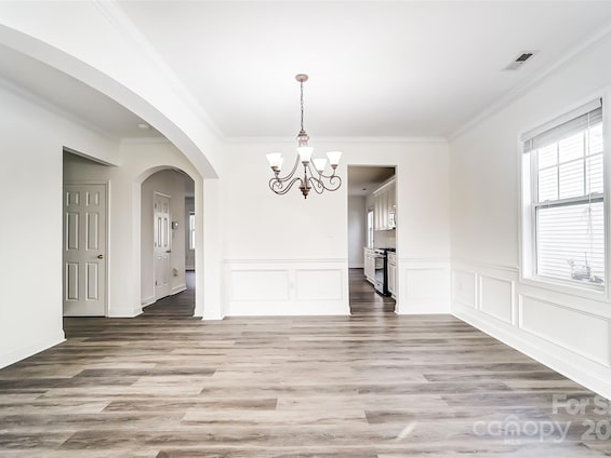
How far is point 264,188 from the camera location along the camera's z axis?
5183 mm

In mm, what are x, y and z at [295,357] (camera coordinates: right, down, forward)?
(-96, 1327, 3326)

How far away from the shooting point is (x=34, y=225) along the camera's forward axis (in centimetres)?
362

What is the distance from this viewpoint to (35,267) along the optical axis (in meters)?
3.63

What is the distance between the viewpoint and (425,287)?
5.10 meters

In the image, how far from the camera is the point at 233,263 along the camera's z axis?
17.0ft

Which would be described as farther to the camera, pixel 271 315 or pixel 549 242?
pixel 271 315

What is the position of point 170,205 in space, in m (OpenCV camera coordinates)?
(-2.94, -0.51, 7.14)

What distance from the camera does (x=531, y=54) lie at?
2696 mm

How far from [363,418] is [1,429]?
2.39m

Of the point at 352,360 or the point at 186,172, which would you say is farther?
the point at 186,172

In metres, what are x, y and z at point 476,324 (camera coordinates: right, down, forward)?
(2.31, 1.29, 4.24)

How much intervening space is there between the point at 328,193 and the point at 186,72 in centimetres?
273

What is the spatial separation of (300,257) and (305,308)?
813mm

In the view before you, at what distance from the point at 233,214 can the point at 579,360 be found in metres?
4.53

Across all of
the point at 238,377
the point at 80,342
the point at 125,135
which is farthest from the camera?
the point at 125,135

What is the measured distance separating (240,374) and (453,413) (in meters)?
1.78

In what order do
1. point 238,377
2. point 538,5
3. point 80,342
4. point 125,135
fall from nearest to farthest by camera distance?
point 538,5 < point 238,377 < point 80,342 < point 125,135

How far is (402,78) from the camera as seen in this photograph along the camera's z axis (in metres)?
3.11

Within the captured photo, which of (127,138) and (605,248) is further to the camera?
(127,138)

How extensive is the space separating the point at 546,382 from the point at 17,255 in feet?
16.9

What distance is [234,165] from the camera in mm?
5203

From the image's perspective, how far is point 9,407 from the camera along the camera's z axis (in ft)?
8.07
